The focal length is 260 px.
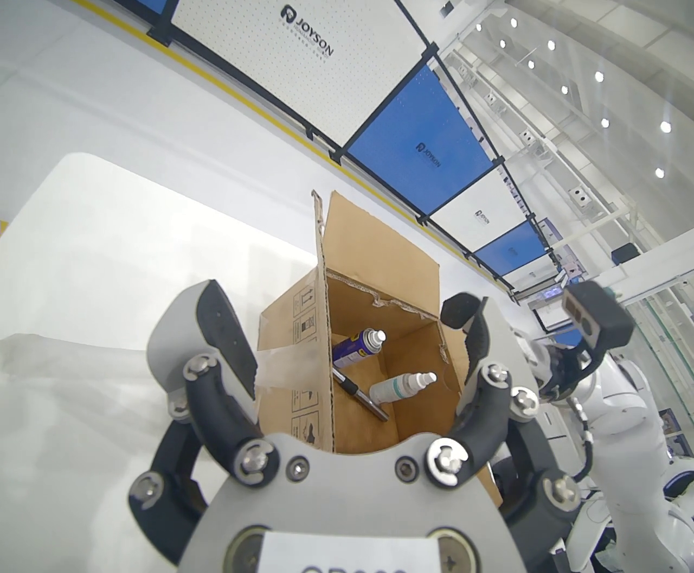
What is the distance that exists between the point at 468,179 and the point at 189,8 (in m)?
2.72

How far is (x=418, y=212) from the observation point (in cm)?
318.1

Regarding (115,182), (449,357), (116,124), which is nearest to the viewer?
(115,182)

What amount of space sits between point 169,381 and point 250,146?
1926 millimetres

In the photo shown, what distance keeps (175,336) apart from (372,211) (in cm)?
251.2

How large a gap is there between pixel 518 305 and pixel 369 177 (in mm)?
4146

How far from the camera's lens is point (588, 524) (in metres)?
1.26

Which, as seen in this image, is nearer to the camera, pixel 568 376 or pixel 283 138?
pixel 568 376

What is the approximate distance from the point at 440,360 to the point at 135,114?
66.04 inches

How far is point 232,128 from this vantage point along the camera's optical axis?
1.59m

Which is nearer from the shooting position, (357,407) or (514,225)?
(357,407)

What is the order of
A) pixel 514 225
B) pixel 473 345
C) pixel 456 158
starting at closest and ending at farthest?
1. pixel 473 345
2. pixel 456 158
3. pixel 514 225

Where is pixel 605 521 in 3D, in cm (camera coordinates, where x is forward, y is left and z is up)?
(121.7, -137.7, -129.5)

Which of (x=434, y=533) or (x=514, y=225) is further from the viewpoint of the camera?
(x=514, y=225)

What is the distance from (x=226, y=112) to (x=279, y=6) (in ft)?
2.34

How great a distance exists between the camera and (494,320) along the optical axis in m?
0.10

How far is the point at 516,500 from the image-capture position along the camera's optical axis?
64mm

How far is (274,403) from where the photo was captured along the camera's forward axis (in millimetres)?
312

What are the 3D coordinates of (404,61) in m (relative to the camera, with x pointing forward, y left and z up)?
(1.828, -0.359, 1.655)

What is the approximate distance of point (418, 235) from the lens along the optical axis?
3040 millimetres

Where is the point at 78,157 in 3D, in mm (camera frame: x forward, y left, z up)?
(334, 390, 181)

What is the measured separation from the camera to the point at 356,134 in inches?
88.85

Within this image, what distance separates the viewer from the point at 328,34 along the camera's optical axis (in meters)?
1.64
